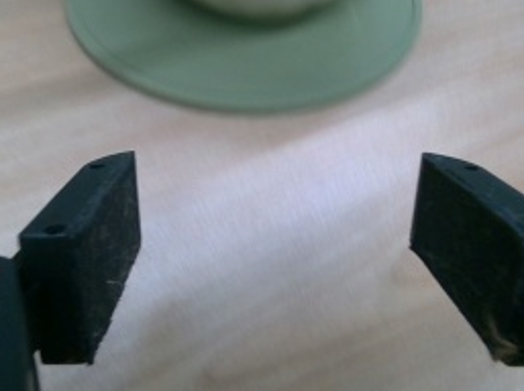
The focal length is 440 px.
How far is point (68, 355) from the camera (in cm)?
6.9
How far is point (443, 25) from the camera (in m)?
0.196
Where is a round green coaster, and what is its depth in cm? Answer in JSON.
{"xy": [206, 60], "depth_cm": 17.2}
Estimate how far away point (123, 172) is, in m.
0.089
